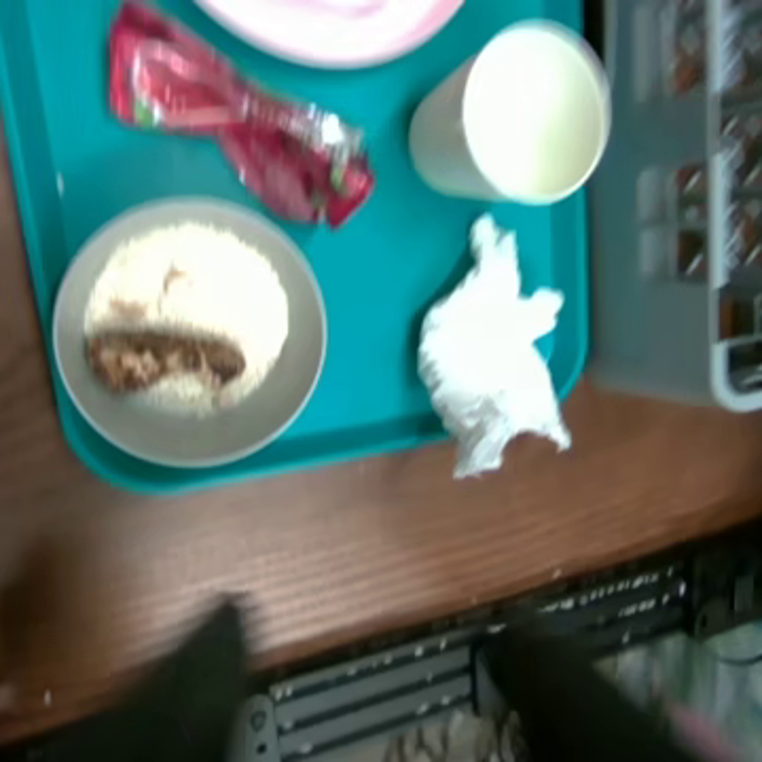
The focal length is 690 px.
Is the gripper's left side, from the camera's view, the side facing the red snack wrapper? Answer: yes
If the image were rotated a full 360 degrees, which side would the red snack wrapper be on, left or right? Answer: left
